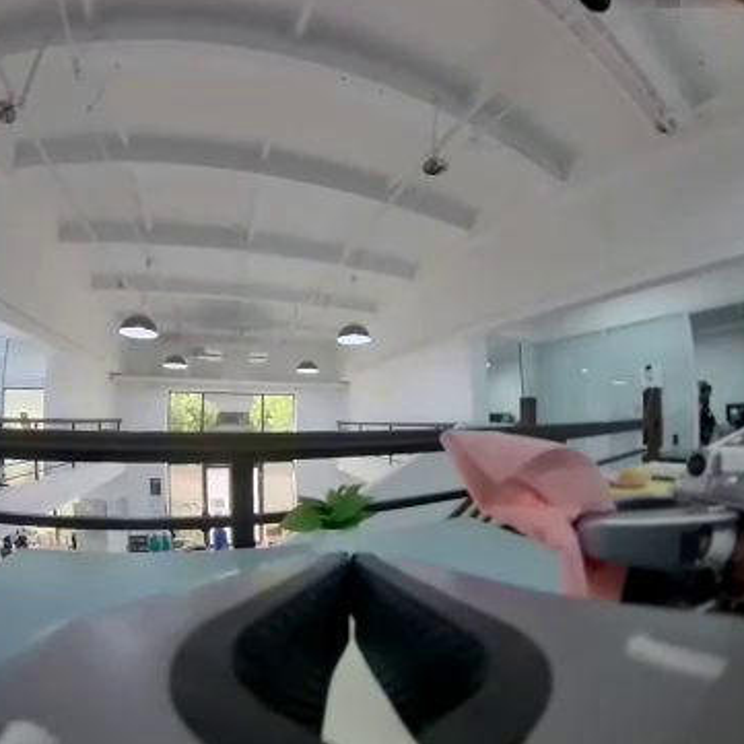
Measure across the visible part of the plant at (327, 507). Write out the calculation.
Physical size ≈ 14.5 cm
Edge pixels: (292, 510), (368, 505)
Size in pixels = √((368 − 292)² + (510 − 505)²) = 76 px
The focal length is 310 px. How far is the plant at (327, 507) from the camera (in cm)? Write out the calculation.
Distance from the camera = focal length × physical size / size in pixels = 310 × 14.5 / 76 = 59.1 cm
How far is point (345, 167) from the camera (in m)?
3.20
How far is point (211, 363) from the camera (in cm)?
671.5
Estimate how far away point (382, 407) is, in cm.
657.1
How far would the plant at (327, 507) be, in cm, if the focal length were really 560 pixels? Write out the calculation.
Distance from the camera = focal length × physical size / size in pixels = 560 × 14.5 / 76 = 106.8 cm
